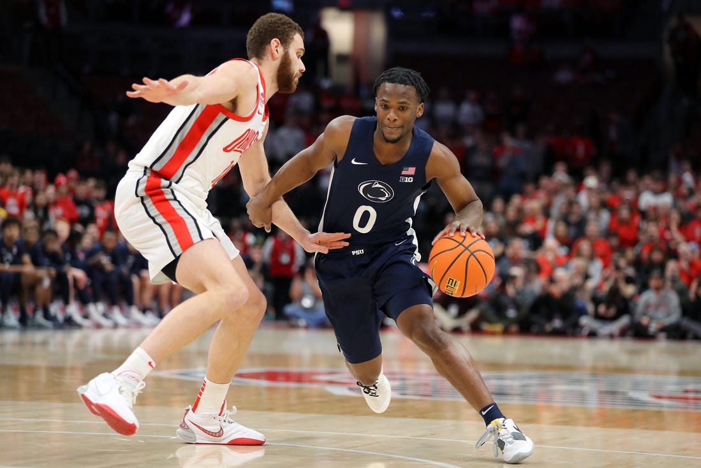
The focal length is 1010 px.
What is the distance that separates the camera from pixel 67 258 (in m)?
14.9

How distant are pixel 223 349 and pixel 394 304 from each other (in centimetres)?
92

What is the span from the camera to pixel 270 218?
5.53 metres

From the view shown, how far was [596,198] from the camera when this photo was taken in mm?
17141

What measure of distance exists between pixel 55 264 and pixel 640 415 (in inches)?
403

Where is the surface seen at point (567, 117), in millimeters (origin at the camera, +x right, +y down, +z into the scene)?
(5212, -2805, 24172)

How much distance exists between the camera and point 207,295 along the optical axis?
456 centimetres

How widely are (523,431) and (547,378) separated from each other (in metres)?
3.26

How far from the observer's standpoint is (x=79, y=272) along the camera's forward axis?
14.6 meters

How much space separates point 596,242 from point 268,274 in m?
5.53

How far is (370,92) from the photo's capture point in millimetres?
23828

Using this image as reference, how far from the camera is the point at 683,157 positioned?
20.7 meters

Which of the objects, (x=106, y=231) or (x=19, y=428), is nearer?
(x=19, y=428)

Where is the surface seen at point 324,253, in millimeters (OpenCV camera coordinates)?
(-140, 109, 5535)

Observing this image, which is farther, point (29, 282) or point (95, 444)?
point (29, 282)

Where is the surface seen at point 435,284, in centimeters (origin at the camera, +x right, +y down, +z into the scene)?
(45, 27, 532)

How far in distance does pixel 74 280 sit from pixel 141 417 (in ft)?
31.4

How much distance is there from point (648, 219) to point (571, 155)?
498 cm

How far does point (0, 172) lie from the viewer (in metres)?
15.0

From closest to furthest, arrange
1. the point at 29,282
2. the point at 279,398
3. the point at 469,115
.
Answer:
1. the point at 279,398
2. the point at 29,282
3. the point at 469,115

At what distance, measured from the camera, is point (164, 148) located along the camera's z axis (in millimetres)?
4824

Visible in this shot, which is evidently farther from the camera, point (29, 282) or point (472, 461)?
point (29, 282)

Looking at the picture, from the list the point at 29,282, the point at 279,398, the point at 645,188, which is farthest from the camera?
the point at 645,188
